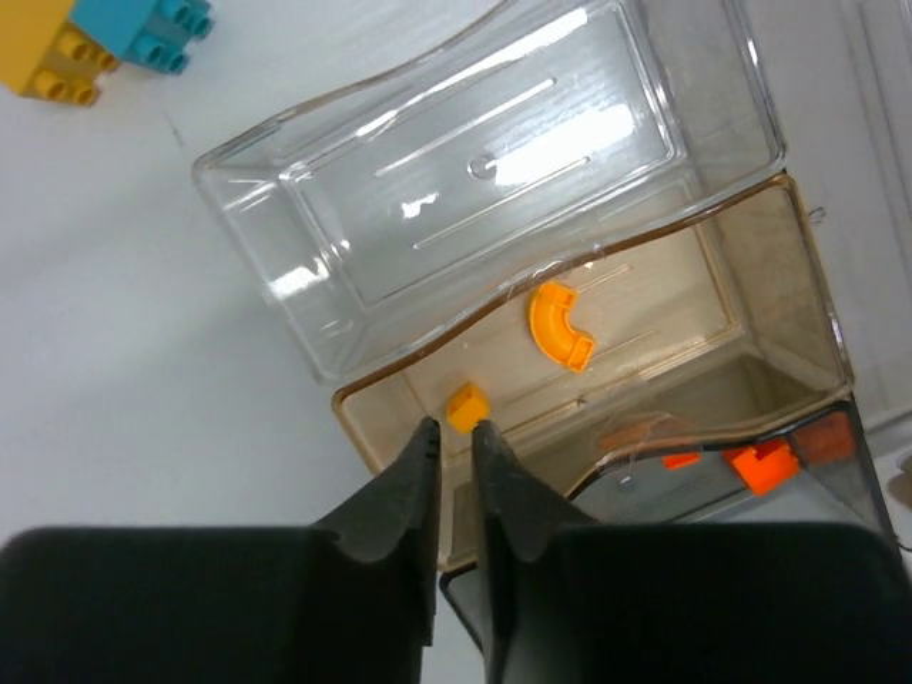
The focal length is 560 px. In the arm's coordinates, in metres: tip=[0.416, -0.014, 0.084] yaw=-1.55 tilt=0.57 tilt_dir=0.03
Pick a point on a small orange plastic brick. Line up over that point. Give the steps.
Small orange plastic brick: pixel (466, 406)
Spot straight below the gripper: (458, 338)
Offset right in the image ~ 0.003 m
Offset up in the image ~ -0.025 m
Image right, in the arm's axes = (cos(yaw), sin(yaw)) = (cos(-1.55), sin(-1.55)) = (0.021, -1.000)
Image up, in the arm's axes = (-sin(yaw), cos(yaw)) = (1.000, 0.021)
Move = offset right * image right + offset up * image up = 0.003 * (0.021, -1.000) + (-0.025) * (1.000, 0.021) = (-0.025, -0.004) m
New position = tip + move = (0.416, -0.014) + (-0.025, -0.004) = (0.391, -0.018) m
Distance to move = sqrt((-0.025)**2 + (-0.004)**2) = 0.025 m
Lined up before the move (within 0.02 m)? 0.025 >= 0.02, so no
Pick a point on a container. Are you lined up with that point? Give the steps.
Container: pixel (567, 128)
Spot straight below the gripper: (458, 338)
Offset right in the image ~ 0.044 m
Offset up in the image ~ 0.085 m
Image right, in the arm's axes = (cos(yaw), sin(yaw)) = (cos(-1.55), sin(-1.55)) = (0.021, -1.000)
Image up, in the arm's axes = (-sin(yaw), cos(yaw)) = (1.000, 0.021)
Move = offset right * image right + offset up * image up = 0.044 * (0.021, -1.000) + 0.085 * (1.000, 0.021) = (0.086, -0.042) m
New position = tip + move = (0.416, -0.014) + (0.086, -0.042) = (0.502, -0.056) m
Distance to move = sqrt(0.086**2 + (-0.042)**2) = 0.096 m
Lined up (within 0.02 m)? 0.096 >= 0.02, so no
